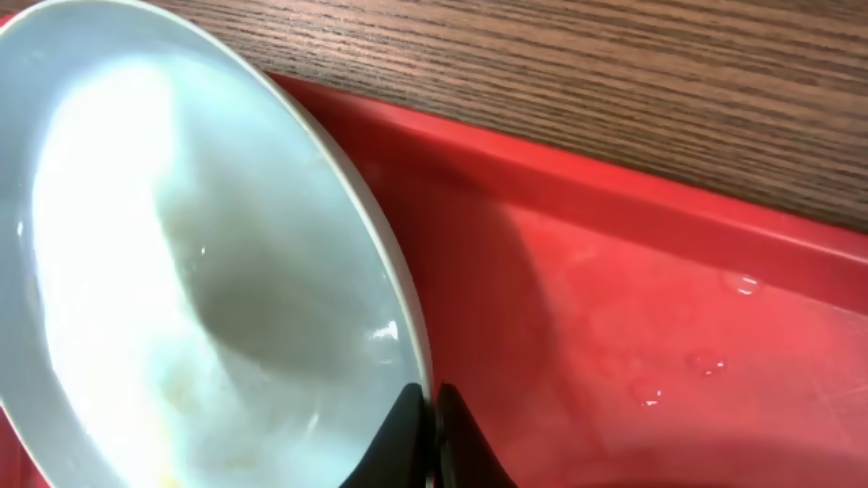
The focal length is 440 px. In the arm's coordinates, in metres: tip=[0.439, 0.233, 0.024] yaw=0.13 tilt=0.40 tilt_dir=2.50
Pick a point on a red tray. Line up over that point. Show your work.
Red tray: at (646, 305)
Where the gripper would land: (461, 350)
Error right in the image ≈ 0.047 m
Error up in the image ≈ 0.017 m
Image right, in the arm's axes = (cos(yaw), sin(yaw)) = (cos(0.13), sin(0.13)) = (0.992, 0.130)
Image up, in the arm's axes = (-sin(yaw), cos(yaw)) = (-0.130, 0.992)
Move = error right · image right + error up · image up = 0.047 · (0.992, 0.130) + 0.017 · (-0.130, 0.992) = (0.044, 0.023) m
Target = tip + move = (0.439, 0.233) + (0.044, 0.023) = (0.483, 0.256) m
Length of the move = √(0.044² + 0.023²) = 0.050 m
Lined up before moving (within 0.02 m)? 0.050 ≥ 0.02, so no
